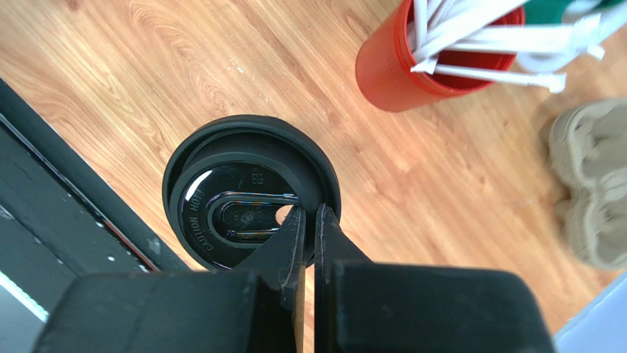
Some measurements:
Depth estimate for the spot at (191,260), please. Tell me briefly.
Close to 40.0 cm.
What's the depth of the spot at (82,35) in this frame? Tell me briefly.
Roughly 36.2 cm.
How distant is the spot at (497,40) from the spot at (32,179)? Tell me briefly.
About 51.0 cm apart.
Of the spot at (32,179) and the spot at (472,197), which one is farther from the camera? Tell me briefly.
The spot at (472,197), I'd say.
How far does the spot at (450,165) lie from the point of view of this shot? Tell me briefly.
The spot at (450,165) sits about 43.0 cm away.
